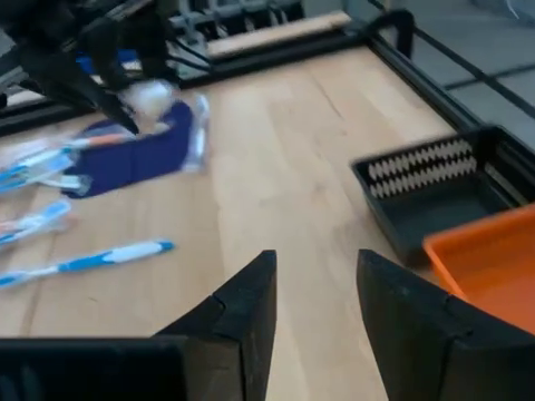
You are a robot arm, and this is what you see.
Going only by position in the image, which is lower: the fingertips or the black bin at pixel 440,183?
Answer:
The fingertips
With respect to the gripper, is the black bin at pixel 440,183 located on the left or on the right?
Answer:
Right
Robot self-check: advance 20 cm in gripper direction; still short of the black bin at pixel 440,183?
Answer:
Yes
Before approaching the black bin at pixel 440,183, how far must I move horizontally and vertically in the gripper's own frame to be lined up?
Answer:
156 mm right / 57 mm down
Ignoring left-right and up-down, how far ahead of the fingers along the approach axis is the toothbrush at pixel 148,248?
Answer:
236 mm
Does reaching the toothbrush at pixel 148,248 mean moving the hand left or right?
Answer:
Left
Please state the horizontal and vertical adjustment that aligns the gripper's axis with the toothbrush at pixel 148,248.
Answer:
146 mm left / 119 mm down
